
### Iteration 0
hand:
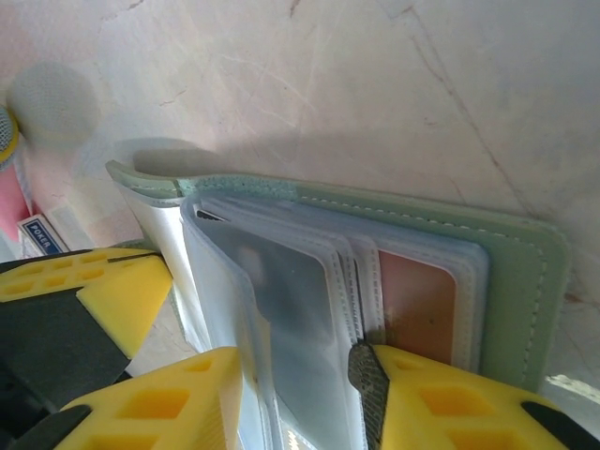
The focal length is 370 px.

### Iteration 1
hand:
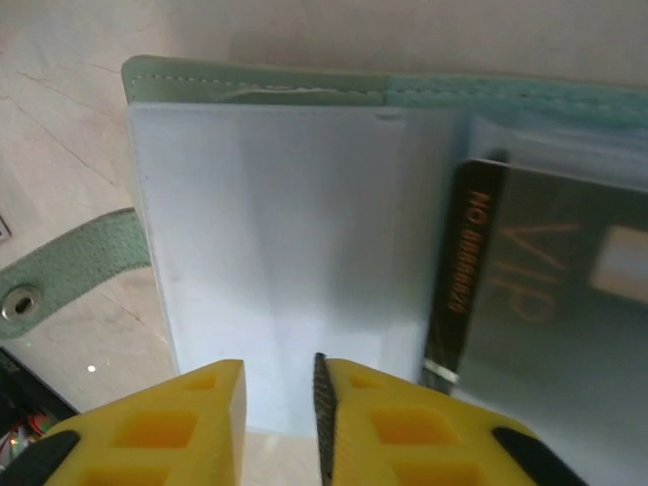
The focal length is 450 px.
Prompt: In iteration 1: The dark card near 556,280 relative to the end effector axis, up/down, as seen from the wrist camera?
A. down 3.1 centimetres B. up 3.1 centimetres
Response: B

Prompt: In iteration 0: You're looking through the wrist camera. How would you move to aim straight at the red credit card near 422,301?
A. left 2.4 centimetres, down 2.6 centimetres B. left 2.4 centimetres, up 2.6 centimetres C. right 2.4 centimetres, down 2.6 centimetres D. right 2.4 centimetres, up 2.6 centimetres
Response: D

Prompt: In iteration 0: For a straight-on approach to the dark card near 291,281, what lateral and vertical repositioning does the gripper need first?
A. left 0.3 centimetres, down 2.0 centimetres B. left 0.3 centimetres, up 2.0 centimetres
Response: B

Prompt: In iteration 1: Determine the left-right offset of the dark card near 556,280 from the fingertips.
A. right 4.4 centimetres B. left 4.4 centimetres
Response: A

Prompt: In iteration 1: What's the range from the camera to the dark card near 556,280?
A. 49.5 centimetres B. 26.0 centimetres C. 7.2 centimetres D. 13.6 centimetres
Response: C

